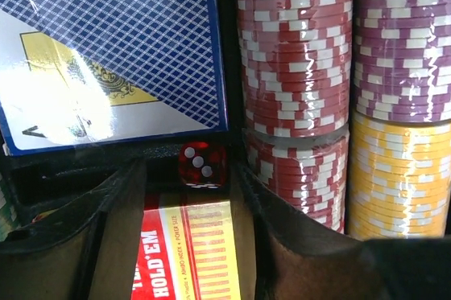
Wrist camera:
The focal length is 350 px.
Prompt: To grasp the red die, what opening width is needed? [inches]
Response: Approximately 0.8 inches.

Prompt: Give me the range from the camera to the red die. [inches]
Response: 5.6 inches, roughly.

